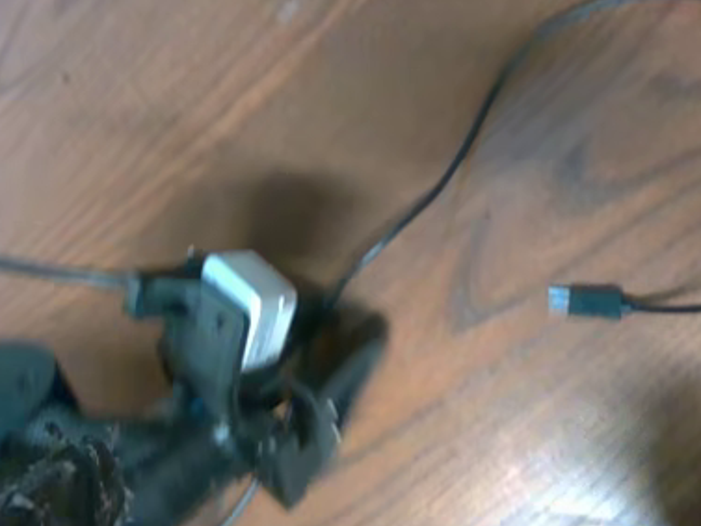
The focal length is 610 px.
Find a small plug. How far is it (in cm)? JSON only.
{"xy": [573, 300], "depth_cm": 33.6}
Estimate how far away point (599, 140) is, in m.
0.341
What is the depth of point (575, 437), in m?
0.326
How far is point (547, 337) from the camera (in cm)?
33.9
